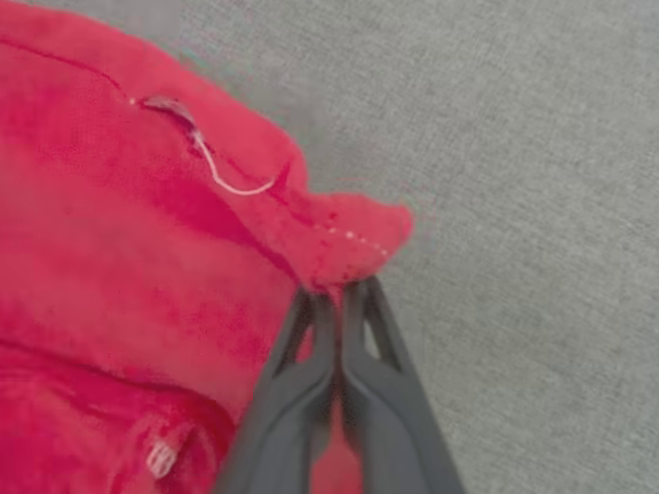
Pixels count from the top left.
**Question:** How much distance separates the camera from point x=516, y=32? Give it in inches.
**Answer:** 9.5 inches.

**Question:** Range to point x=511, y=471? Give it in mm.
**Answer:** 203 millimetres.

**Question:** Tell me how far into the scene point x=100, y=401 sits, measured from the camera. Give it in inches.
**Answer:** 6.9 inches.

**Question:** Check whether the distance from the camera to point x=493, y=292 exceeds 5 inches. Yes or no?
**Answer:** Yes.

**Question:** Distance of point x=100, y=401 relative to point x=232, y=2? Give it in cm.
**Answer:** 16.1 centimetres.

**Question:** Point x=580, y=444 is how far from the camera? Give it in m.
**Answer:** 0.207 metres.

